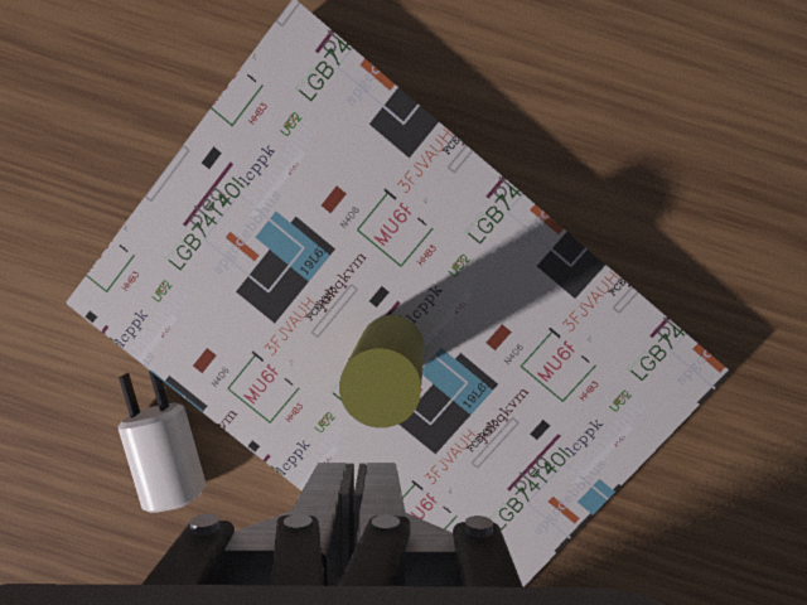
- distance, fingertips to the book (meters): 0.130
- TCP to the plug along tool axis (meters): 0.119
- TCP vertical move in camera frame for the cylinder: up
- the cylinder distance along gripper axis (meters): 0.063
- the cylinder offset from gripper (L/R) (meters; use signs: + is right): 0.004
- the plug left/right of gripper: left
